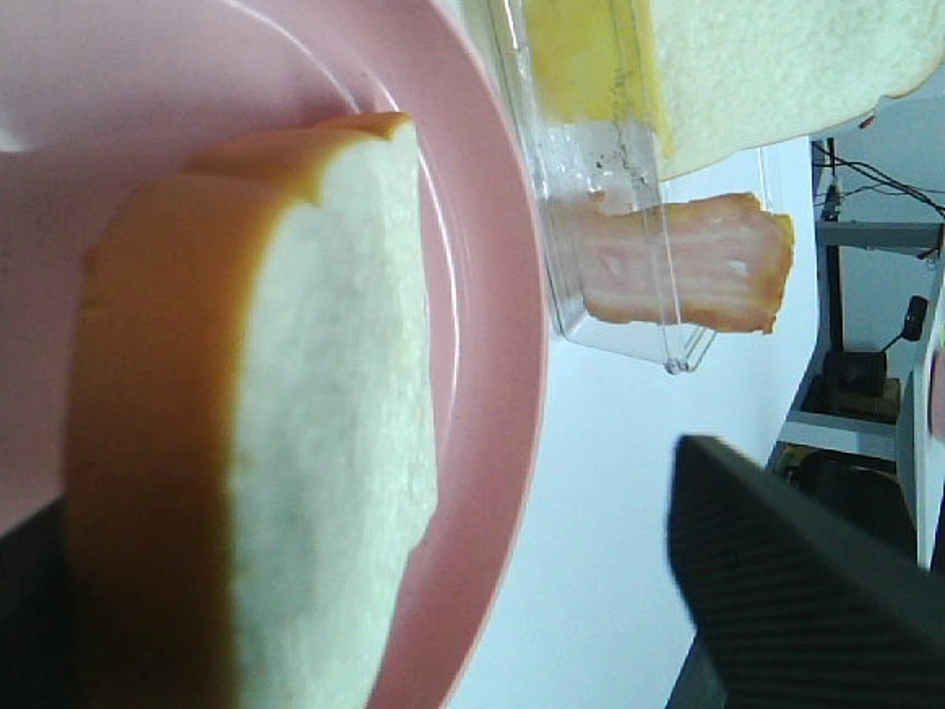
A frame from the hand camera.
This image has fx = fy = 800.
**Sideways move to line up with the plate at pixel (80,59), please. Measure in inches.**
Left 2.5 in.

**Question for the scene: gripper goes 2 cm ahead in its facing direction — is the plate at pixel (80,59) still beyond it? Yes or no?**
Yes.

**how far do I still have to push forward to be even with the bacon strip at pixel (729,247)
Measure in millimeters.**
Approximately 136 mm.

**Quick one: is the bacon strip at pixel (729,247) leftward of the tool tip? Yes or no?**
No.

